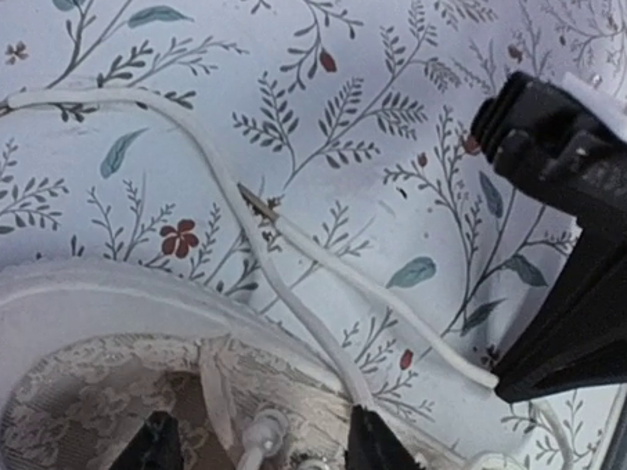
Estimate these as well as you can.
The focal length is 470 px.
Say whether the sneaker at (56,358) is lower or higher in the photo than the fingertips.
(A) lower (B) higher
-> (B) higher
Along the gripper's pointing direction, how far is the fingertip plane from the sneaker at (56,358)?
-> 0.4 in
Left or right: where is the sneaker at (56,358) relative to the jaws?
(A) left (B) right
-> (A) left
